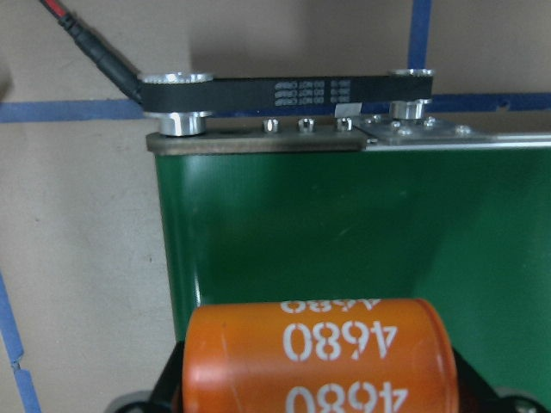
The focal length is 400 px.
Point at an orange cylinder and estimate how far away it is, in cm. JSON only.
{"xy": [325, 356], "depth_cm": 12.3}
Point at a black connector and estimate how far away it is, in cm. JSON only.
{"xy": [108, 62], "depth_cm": 19.2}
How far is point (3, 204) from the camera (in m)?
0.215
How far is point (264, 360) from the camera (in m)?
0.123
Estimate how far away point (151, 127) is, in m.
0.210
